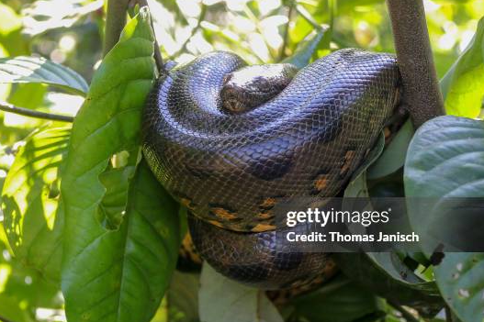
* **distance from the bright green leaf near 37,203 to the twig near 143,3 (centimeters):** 29.8
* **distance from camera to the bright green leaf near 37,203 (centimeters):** 126.1
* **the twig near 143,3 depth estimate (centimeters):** 124.4
